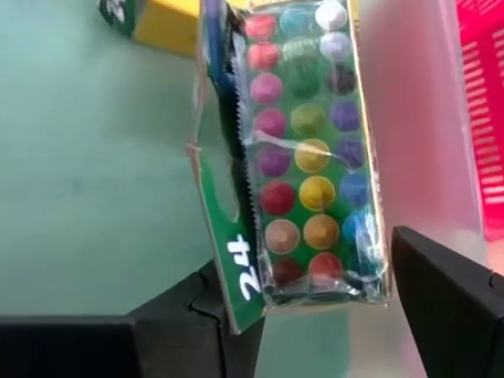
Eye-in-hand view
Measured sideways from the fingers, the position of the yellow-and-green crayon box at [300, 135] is 0.009 m to the left.
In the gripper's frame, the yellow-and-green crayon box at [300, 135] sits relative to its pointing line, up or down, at 0.039 m up.
